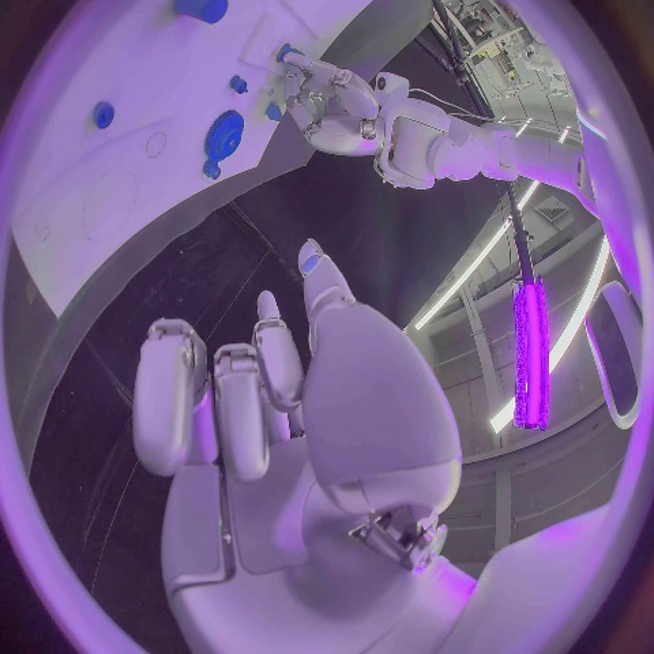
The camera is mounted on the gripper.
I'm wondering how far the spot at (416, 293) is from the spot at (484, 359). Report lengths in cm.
about 156.9 cm
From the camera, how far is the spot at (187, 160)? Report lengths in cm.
about 15.0 cm
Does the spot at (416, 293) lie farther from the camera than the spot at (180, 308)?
yes
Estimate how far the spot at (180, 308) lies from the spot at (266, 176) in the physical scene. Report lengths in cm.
about 55.2 cm
